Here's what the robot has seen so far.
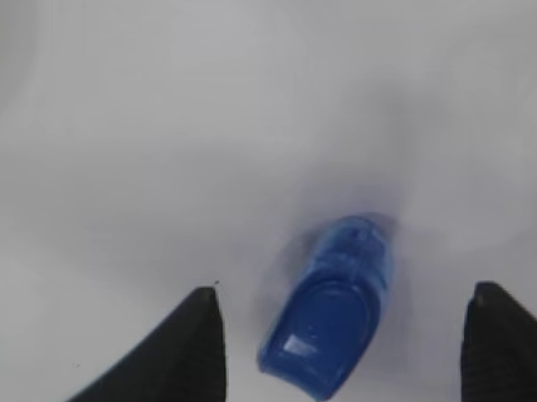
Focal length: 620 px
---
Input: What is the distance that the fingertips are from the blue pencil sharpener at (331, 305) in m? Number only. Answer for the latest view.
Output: 0.004
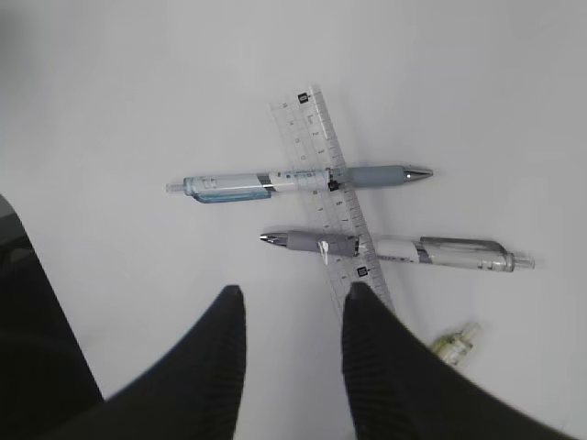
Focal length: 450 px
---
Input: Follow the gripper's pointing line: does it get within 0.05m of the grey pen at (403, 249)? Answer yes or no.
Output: no
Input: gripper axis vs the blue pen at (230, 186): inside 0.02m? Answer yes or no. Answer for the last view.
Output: no
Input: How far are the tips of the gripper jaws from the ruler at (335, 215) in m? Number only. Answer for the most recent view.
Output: 0.137
